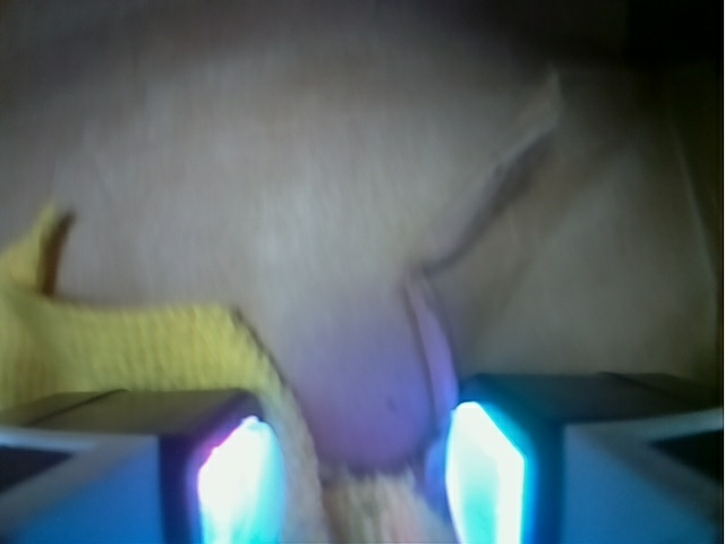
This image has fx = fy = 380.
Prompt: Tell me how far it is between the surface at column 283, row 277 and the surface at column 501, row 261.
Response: 3.6 centimeters

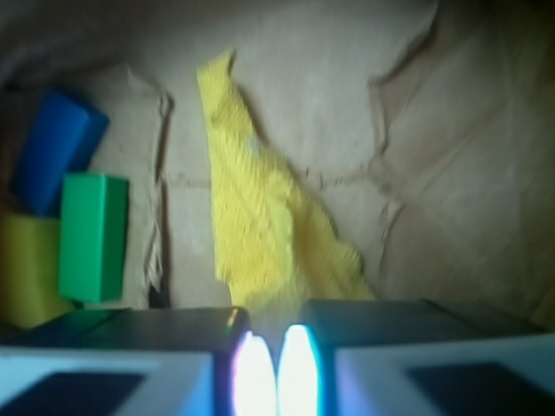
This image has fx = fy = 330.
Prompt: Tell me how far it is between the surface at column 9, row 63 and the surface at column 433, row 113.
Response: 19.8 centimeters

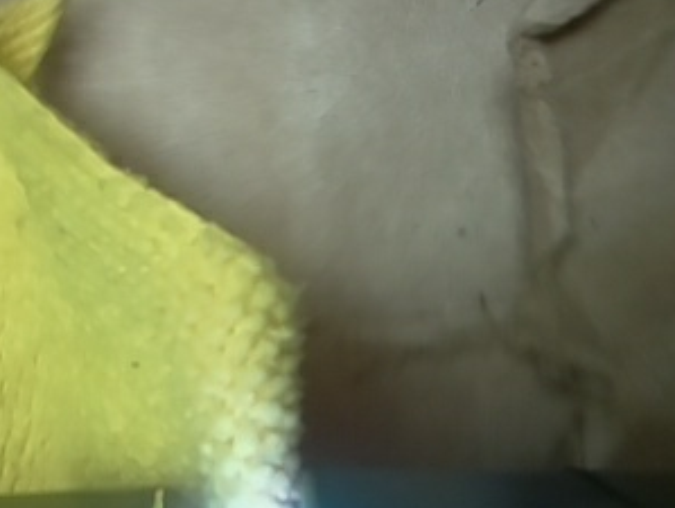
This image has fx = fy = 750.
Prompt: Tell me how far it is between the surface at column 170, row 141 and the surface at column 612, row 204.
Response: 5.8 centimeters

